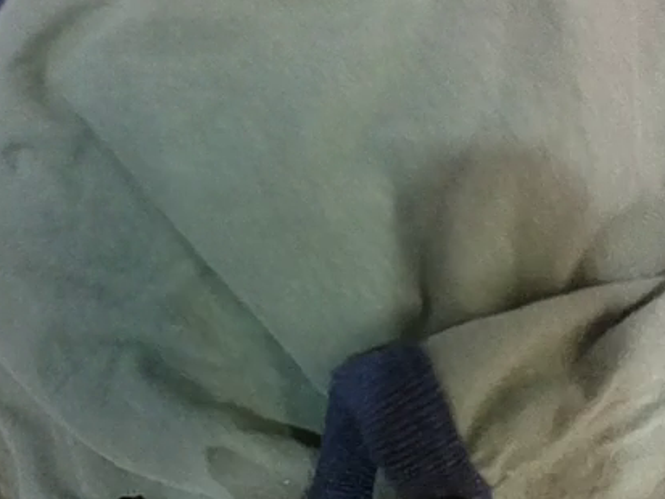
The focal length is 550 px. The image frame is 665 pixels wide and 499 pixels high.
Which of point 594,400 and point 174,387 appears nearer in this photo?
point 594,400

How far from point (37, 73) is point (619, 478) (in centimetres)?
18.6

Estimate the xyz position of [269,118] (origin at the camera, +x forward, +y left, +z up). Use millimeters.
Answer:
(126, 15, 31)

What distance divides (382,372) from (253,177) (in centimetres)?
5.3

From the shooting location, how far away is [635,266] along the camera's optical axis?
0.113 metres

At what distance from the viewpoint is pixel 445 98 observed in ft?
0.399

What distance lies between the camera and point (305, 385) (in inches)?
5.18

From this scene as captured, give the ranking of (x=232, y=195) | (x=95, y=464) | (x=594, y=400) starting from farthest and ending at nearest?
(x=95, y=464) → (x=232, y=195) → (x=594, y=400)

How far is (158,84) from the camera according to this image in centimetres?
12.9

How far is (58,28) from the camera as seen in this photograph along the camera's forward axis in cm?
13.4

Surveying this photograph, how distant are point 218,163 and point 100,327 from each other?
55mm

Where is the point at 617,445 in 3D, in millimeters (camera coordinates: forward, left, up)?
(108, -65, -44)

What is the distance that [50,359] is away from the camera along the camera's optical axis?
5.29 inches

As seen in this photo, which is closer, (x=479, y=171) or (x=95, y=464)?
(x=479, y=171)

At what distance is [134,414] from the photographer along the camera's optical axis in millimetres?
134

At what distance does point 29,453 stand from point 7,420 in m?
0.016

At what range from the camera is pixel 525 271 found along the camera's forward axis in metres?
0.117

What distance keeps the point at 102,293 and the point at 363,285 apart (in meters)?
0.071

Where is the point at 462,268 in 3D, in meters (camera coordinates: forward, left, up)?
(0.119, -0.029, -0.004)

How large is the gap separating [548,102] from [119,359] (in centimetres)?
12.4

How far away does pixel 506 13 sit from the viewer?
0.381 feet

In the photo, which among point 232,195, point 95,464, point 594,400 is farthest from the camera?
point 95,464

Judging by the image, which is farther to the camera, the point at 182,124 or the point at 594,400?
the point at 182,124
